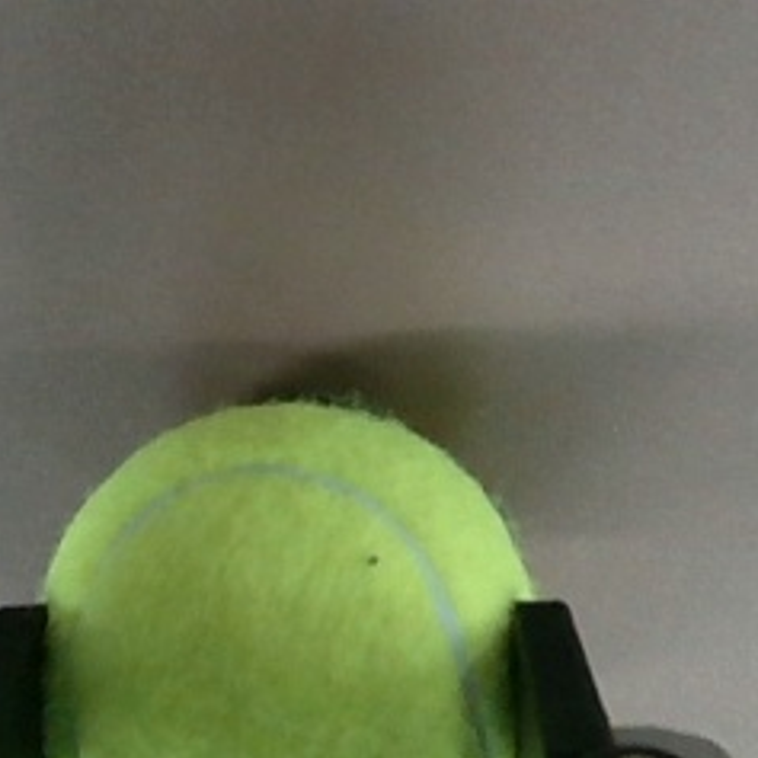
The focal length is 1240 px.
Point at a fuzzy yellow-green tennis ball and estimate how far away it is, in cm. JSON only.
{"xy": [286, 586], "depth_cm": 13.6}
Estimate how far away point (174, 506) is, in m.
0.142
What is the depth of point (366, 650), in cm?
13.4
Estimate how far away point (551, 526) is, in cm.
19.4
